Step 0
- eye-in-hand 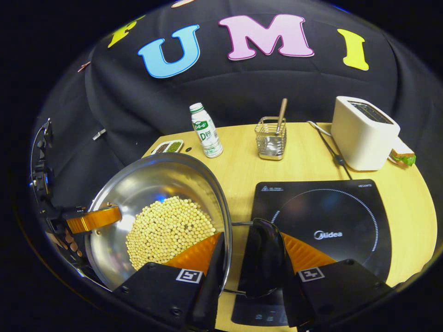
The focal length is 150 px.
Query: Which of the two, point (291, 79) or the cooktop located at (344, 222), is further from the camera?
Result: point (291, 79)
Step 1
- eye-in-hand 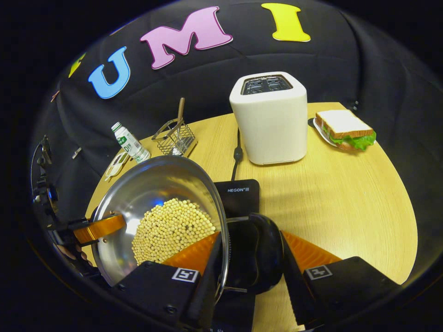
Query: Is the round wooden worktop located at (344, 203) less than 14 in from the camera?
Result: Yes.
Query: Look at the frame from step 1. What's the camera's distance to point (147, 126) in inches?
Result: 30.1
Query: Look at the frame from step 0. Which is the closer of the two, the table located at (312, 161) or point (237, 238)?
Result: point (237, 238)
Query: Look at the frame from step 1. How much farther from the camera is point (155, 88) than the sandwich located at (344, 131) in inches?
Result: 14.5
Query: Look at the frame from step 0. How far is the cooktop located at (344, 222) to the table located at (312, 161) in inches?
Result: 9.1
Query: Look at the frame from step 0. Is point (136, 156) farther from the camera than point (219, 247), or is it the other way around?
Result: point (136, 156)
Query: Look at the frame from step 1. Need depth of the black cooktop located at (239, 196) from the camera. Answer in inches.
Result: 8.4
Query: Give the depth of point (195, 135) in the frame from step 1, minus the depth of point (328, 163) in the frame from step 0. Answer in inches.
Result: 6.7
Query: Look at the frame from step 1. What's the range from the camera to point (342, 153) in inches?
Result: 9.2
